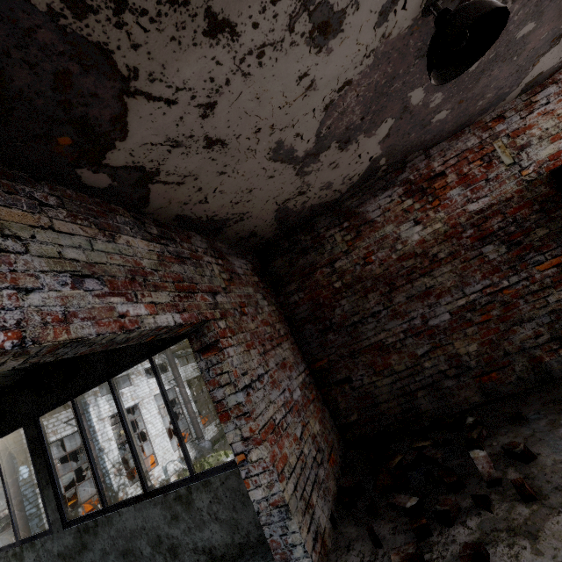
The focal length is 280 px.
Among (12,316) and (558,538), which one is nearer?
(12,316)

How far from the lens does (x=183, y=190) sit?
2.31m

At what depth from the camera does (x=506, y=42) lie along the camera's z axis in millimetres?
2400

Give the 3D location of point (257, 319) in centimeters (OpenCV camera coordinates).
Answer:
(-28, 46, 339)

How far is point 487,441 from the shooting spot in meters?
2.80

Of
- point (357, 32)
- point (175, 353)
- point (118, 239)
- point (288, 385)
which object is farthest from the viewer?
point (175, 353)

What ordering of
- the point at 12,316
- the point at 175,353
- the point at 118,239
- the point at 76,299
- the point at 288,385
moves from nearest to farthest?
the point at 12,316, the point at 76,299, the point at 118,239, the point at 288,385, the point at 175,353

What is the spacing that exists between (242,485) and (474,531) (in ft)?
6.57

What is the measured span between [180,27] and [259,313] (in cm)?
274

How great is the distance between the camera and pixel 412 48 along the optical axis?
199cm

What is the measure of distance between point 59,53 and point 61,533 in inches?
208

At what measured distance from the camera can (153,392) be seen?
25.1 meters

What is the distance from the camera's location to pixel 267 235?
161 inches

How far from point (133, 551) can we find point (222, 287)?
3.29 metres

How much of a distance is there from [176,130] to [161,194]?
2.05ft

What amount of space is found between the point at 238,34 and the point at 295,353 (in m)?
3.44

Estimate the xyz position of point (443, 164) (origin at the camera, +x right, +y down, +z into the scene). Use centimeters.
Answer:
(218, -156, 376)

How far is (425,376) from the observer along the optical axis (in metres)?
3.72

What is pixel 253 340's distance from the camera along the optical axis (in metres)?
3.03

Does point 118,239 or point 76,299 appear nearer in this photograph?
point 76,299

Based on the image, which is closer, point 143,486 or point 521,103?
point 143,486

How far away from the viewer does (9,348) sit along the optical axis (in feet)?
3.70

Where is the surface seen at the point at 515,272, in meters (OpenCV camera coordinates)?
(2.88, -0.10, 3.46)
